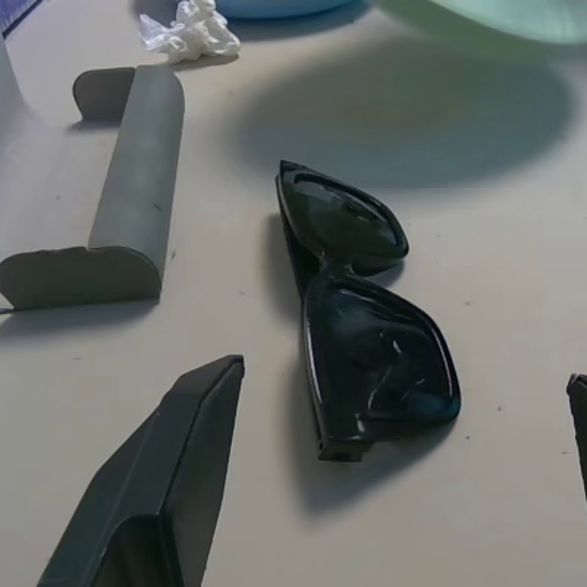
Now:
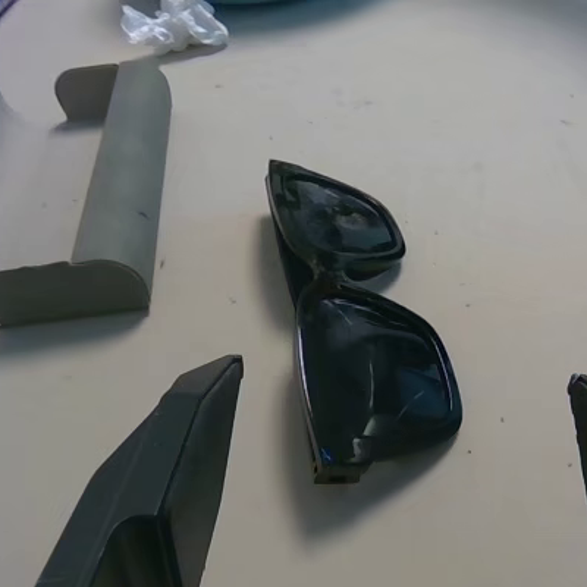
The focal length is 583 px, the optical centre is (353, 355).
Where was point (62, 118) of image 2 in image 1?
[78, 117]
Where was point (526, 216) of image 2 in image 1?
[524, 222]
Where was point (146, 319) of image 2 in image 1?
[156, 306]
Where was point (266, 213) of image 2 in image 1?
[275, 211]
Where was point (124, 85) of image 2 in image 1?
[140, 88]
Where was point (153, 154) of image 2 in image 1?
[167, 153]
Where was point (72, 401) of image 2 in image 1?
[84, 381]
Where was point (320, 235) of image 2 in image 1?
[328, 231]
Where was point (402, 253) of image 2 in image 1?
[406, 252]
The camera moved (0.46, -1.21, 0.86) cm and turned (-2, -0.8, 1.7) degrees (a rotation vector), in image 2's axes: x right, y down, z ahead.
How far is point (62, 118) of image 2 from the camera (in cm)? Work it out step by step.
In image 1: (78, 117)
Lens distortion: small
Corrected for the turn = (78, 117) rotated by (2, 0.8, -1.7) degrees = (77, 103)
Shift in x = 77 - 62 = 15 px
Pixels from centre = 77 - 353 = -276 px
Depth = (focal length · move right - pixels from centre · move ahead) / shift = (583 · 0.46 - (-276) · 0.86) / 15 = (268.18 - (-237.36)) / 15 = 505.54 / 15 = 33.7 cm
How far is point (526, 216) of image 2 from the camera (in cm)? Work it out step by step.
In image 1: (524, 222)
Lens distortion: small
Corrected for the turn = (524, 222) rotated by (2, 0.8, -1.7) degrees = (530, 195)
Shift in y = 195 - 216 = -21 px
Pixels from centre = 195 - 355 = -160 px
Depth = (focal length · move down - pixels from centre · move ahead) / shift = (583 · (-1.21) - (-160) · 0.86) / (-21) = (-705.43 - (-137.6)) / (-21) = -567.83 / (-21) = 27.0 cm
